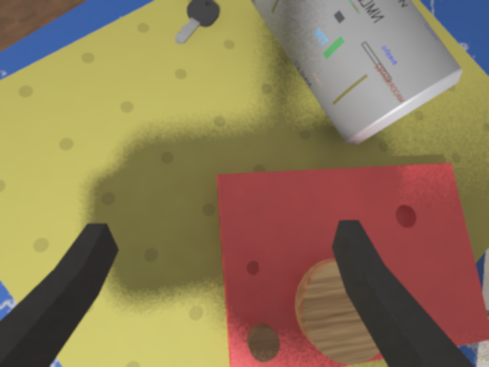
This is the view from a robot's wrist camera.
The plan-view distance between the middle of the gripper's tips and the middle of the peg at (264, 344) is 5.7 centimetres.
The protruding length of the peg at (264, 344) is 0.8 centimetres.
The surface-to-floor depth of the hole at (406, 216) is 0.6 centimetres.
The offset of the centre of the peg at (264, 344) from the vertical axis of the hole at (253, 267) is 3.6 centimetres.
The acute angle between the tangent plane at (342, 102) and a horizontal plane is 80 deg.
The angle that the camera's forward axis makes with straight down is 15 deg.
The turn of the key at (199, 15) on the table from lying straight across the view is 58 deg.
